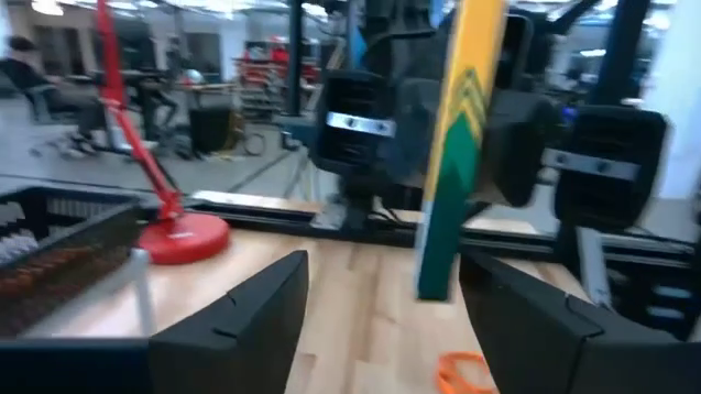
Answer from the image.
Which is farther from the spot the photo was taken from, the spot at pixel (198, 179) or the spot at pixel (407, 247)? The spot at pixel (198, 179)
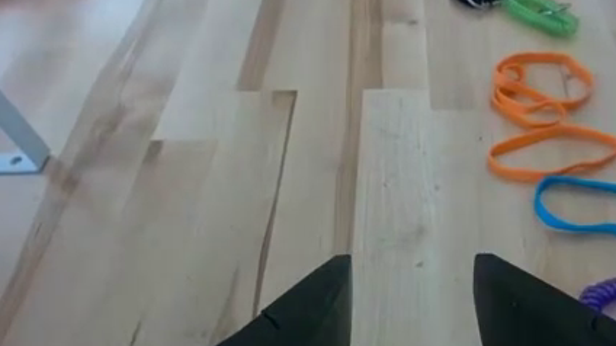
Which is farther from the spot the photo was taken from, the spot at pixel (345, 39) or the spot at pixel (92, 23)? The spot at pixel (92, 23)
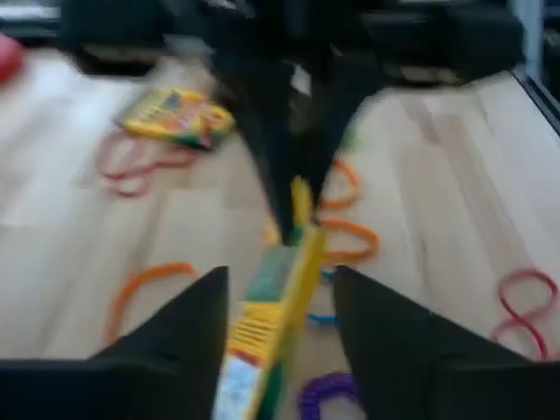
Which is farther from the spot the photo was taken from, the spot at pixel (208, 287) or the spot at pixel (502, 267)? The spot at pixel (502, 267)
